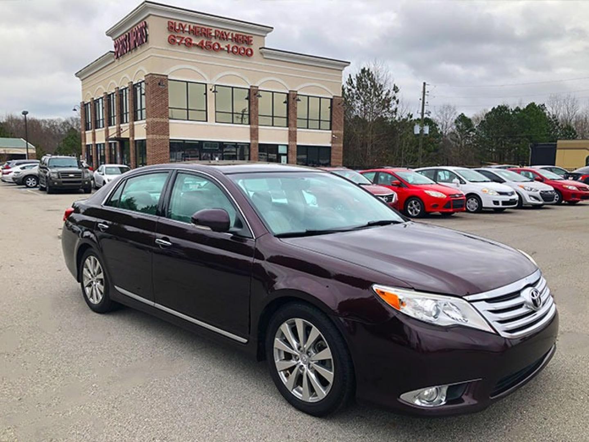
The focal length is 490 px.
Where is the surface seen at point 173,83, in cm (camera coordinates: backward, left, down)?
(-3278, 813, -927)

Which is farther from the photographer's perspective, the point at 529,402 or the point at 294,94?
the point at 294,94

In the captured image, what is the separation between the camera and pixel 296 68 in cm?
3794

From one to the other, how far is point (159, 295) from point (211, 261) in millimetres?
828

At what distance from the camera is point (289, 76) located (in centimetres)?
3775

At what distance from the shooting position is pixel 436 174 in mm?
16812

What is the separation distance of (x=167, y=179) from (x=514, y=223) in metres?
11.0

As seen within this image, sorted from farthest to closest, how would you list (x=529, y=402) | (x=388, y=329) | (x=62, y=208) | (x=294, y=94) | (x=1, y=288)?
1. (x=294, y=94)
2. (x=62, y=208)
3. (x=1, y=288)
4. (x=529, y=402)
5. (x=388, y=329)

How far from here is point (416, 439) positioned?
2869mm

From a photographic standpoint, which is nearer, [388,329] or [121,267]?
[388,329]

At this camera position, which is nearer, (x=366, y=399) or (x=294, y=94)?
(x=366, y=399)

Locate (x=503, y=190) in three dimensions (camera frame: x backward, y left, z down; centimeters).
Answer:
(-1573, -676, -99)

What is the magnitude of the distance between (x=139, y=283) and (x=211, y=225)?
1338 mm

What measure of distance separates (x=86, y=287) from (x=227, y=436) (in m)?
3.07

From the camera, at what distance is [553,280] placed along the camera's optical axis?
6598mm

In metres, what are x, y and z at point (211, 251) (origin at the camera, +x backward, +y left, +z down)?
(-3.73, 0.63, 0.23)

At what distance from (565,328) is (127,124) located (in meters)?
35.8

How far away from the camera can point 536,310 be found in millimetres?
3016

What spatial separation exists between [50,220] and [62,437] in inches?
444

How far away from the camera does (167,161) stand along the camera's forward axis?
105 ft

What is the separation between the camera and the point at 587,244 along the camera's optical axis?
955 centimetres

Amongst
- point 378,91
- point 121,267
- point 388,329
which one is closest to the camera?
point 388,329

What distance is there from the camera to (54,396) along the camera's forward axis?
340cm
